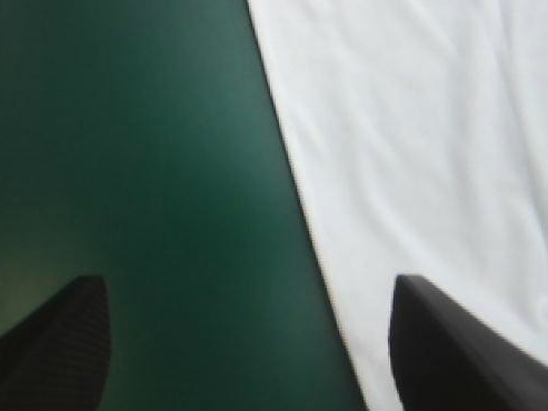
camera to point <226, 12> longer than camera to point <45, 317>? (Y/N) Y
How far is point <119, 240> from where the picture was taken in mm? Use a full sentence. The estimated depth of point <119, 240> from the camera is 302 millimeters.
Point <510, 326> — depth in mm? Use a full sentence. Point <510, 326> appears at a camera distance of 313 millimeters.
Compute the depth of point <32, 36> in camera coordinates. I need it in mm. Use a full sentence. Looking through the camera, point <32, 36> is about 302 millimeters away.
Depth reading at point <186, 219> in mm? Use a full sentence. The z-distance from the camera to point <186, 219> is 303 millimeters.
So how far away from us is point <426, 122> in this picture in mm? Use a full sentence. Relative to the camera, point <426, 122> sits at a depth of 311 millimeters.
